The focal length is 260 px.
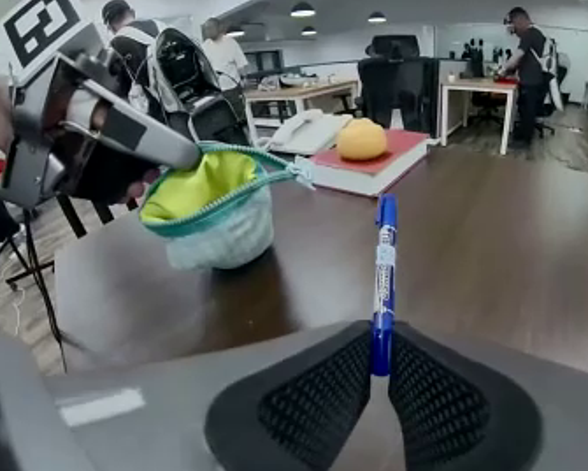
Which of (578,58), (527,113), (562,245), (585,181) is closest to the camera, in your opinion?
(562,245)

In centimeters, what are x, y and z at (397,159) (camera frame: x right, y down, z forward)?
(19.0, -14.4, 45.7)

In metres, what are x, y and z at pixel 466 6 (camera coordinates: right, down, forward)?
(2.818, -4.225, 3.021)

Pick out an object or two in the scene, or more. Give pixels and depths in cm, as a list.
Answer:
- pouch (216, 213): 22.3 cm

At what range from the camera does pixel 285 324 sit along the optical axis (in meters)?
0.273

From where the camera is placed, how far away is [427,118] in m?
1.816

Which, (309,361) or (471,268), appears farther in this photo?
(471,268)

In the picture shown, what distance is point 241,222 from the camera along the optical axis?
245 millimetres

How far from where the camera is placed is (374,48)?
4.670ft

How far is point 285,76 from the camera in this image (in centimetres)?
271.2

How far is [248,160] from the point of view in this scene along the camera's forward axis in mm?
232

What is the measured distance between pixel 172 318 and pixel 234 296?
0.076 m

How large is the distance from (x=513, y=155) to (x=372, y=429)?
301.9cm

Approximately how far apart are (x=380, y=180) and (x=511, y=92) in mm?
2604

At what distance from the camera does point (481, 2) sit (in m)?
2.848

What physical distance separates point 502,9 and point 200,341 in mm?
6107

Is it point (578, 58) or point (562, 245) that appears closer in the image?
point (562, 245)

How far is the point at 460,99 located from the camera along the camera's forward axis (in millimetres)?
2637
